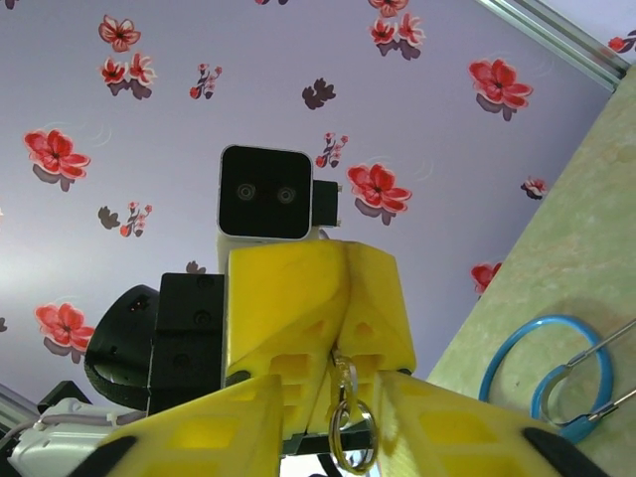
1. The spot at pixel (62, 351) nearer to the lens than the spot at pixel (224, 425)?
No.
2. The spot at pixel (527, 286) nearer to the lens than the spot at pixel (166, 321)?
No.
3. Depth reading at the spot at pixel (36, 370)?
66.6 centimetres.
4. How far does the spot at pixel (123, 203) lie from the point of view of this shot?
65.4 centimetres.
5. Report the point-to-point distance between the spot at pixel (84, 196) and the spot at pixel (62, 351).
27.2 centimetres.
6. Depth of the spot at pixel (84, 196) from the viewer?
65.2 centimetres.
